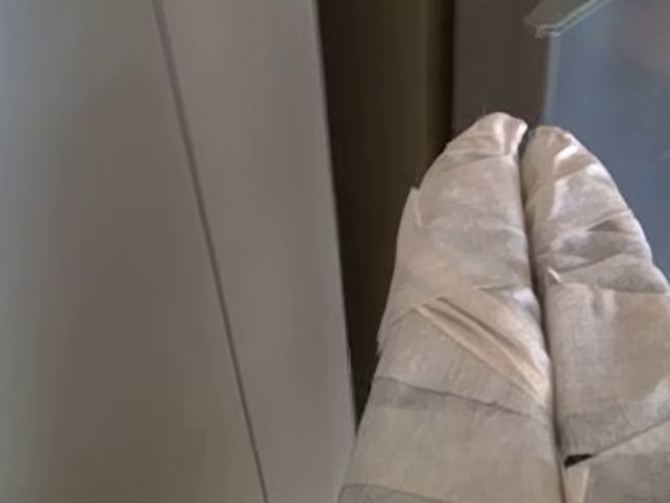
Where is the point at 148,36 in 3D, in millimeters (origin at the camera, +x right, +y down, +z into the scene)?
(-61, -72, 353)

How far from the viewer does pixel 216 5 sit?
36.7 cm

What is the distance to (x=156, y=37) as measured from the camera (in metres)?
0.36

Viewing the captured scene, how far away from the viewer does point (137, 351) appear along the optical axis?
438 mm

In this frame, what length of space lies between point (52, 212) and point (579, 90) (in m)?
0.20

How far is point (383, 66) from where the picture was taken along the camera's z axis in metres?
0.45

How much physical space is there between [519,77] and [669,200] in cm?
18.9

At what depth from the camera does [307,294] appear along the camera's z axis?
1.665 feet

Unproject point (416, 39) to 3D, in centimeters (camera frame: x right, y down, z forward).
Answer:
(3.4, -8.8, 42.9)

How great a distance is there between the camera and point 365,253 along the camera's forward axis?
53.9cm

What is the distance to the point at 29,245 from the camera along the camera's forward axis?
366 mm

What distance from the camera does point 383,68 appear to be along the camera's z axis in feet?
1.48

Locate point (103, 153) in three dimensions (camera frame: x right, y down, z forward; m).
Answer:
(-0.078, -0.034, 0.367)

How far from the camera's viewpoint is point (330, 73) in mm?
469
